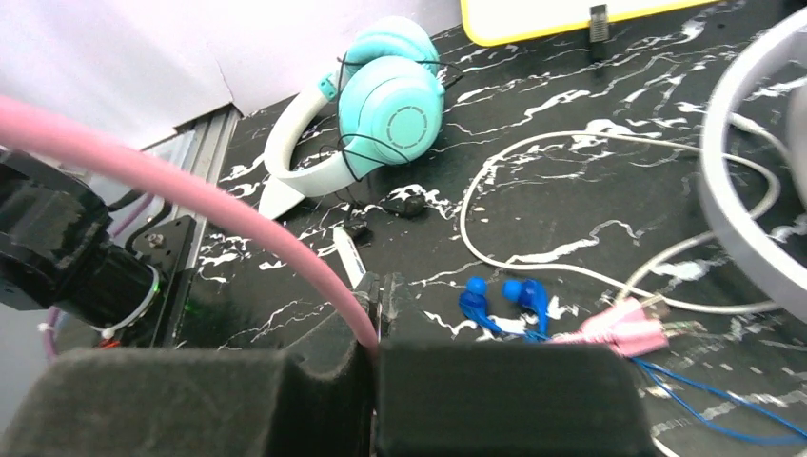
The padded ear cup located at x=390, y=104 is approximately 8.1 cm in width.
Between the padded ear cup located at x=390, y=104 and the white headphones located at x=775, y=270, the greater distance from the camera belongs to the padded ear cup.
Comparing the white pen with the whiteboard located at x=500, y=21, the object at greater depth is the whiteboard.
